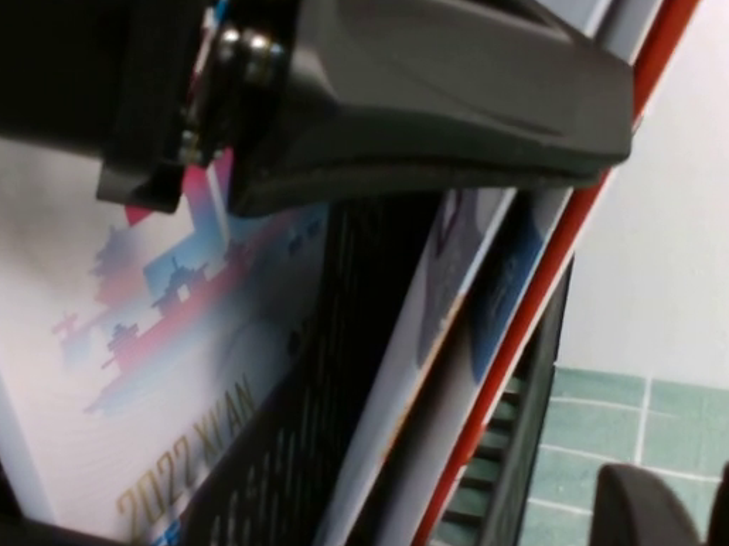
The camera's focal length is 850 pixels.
What distance is pixel (x=646, y=518) from the camera at, in cm? Tell me briefly. -> It's roughly 9.6 cm from the lens.
Am I right that pixel (x=615, y=372) is closer to the camera than pixel (x=521, y=518), or not? Return a boolean. -> false
Depth reading at pixel (x=262, y=306), in cm? Tell me briefly. -> Estimated at 33.6 cm.
Work out whether pixel (x=531, y=478) or pixel (x=319, y=478) is the more distant one. Tell me briefly. -> I think pixel (x=531, y=478).
